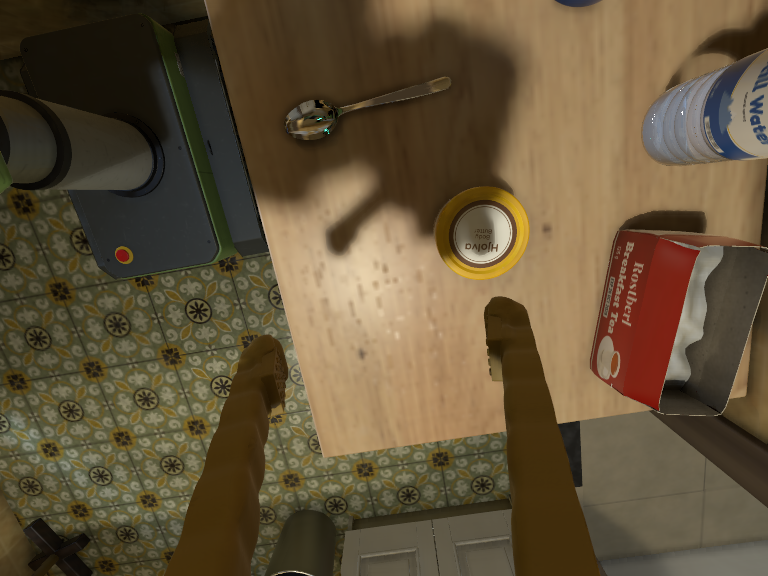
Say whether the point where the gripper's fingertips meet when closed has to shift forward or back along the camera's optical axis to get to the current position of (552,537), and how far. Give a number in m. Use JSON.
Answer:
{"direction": "back", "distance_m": 0.115}

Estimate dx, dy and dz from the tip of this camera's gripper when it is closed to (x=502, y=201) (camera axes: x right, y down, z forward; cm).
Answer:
(8.7, -8.9, 8.5)

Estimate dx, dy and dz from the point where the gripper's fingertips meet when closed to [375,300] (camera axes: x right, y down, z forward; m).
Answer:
(-0.008, -0.013, 0.158)

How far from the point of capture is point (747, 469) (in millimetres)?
355

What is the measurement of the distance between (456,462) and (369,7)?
1.45 meters

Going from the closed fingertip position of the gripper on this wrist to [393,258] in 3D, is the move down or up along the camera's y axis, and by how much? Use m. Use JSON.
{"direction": "up", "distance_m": 0.052}

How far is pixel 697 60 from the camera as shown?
0.28 metres

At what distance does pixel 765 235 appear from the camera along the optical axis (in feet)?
1.02

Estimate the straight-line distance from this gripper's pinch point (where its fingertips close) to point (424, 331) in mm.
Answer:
171

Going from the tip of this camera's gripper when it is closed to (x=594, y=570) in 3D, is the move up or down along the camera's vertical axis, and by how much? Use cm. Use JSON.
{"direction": "down", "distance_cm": 1.7}

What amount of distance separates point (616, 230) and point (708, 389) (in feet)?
0.48

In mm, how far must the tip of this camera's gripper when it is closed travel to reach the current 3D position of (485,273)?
130

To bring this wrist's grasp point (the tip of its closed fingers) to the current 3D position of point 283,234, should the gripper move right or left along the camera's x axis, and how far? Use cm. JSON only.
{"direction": "left", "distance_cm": 9.1}

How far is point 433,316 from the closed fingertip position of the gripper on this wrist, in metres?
0.17

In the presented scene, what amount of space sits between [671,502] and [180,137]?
84.30 inches

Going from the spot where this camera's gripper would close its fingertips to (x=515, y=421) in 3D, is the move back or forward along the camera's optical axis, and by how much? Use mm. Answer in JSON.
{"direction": "back", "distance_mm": 84}

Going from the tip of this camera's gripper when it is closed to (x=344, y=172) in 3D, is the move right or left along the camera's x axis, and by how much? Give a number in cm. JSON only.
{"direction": "left", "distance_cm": 3.4}

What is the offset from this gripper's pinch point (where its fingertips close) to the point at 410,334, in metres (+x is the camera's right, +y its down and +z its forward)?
(0.026, 0.020, 0.166)

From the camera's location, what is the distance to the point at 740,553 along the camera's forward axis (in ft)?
4.67

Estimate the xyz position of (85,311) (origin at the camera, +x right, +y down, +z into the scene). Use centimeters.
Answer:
(-104.6, 8.2, 122.4)
